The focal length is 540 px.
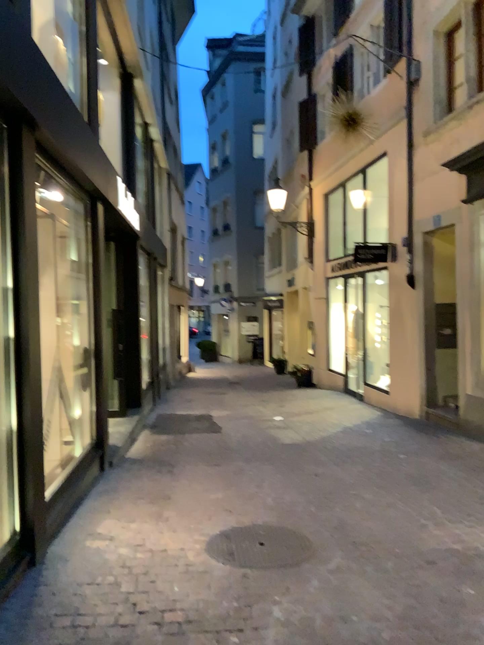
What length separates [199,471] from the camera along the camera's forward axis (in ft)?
16.1

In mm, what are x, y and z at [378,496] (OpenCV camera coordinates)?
(1087, 1435, 4250)

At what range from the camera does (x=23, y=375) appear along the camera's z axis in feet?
9.84

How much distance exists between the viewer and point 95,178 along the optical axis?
4.03 m

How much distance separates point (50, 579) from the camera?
2.85 metres

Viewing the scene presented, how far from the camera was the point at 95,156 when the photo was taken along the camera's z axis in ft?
13.0

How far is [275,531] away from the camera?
3.48 meters

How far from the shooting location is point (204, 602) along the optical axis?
2.64 m

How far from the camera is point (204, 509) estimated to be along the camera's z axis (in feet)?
13.3

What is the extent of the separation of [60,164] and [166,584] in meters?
2.81

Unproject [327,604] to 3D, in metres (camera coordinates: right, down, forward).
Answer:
(0.42, 1.41, 2.61)

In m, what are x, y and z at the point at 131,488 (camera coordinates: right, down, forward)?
(-0.91, 1.43, 4.42)

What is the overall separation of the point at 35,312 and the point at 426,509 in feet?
10.1

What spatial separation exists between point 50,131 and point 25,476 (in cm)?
204

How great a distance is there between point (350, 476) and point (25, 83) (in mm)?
3859

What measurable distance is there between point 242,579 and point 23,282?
201 cm

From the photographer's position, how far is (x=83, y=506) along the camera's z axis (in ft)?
13.1
